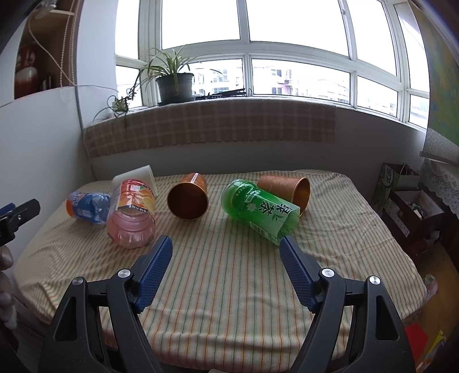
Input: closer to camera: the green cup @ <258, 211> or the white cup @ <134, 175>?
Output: the green cup
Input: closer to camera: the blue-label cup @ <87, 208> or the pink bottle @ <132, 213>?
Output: the pink bottle
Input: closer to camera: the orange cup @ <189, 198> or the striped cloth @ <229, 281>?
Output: the striped cloth
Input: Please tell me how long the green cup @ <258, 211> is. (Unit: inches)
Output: roughly 5.0 inches
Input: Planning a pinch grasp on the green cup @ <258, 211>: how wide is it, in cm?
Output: roughly 5.9 centimeters
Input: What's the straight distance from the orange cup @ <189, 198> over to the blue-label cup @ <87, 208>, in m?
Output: roughly 0.215 meters
